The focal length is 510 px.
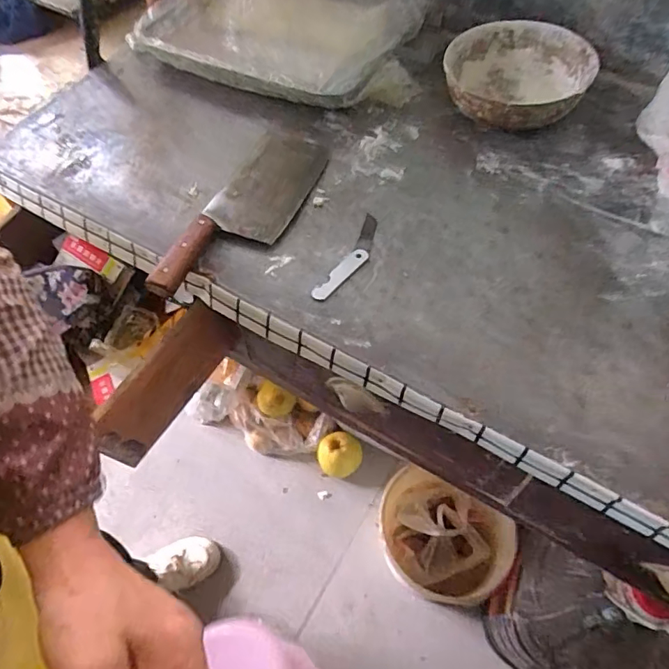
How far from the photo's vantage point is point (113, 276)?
29.93 inches

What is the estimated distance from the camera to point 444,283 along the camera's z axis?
0.57 m

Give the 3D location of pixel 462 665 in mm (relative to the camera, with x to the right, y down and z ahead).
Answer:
(262, 678, 1047)

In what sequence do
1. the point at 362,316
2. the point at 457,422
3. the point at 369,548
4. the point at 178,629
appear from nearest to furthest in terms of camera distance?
1. the point at 178,629
2. the point at 457,422
3. the point at 362,316
4. the point at 369,548

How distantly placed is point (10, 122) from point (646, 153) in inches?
35.86

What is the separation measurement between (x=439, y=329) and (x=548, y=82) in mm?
466

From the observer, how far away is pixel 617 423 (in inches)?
18.81

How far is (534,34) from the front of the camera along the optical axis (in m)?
0.73

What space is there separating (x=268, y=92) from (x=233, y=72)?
5.8cm

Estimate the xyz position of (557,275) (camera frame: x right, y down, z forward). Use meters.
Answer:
(0.252, -0.067, 0.579)

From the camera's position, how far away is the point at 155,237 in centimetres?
61.3

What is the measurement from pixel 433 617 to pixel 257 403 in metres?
0.64

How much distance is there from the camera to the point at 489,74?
0.75 meters

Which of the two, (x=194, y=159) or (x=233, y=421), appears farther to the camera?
(x=233, y=421)

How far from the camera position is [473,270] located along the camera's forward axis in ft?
1.89

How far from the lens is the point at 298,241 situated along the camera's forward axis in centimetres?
60.8

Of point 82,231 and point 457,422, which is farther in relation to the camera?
point 82,231

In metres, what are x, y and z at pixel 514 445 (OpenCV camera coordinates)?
(0.166, 0.103, 0.472)

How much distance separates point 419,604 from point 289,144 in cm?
97.4

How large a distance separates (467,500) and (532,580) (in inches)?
9.14

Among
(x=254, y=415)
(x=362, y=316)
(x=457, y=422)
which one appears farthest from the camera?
(x=254, y=415)

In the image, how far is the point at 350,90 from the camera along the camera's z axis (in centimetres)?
69.0

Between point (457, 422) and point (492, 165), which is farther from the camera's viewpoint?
point (492, 165)
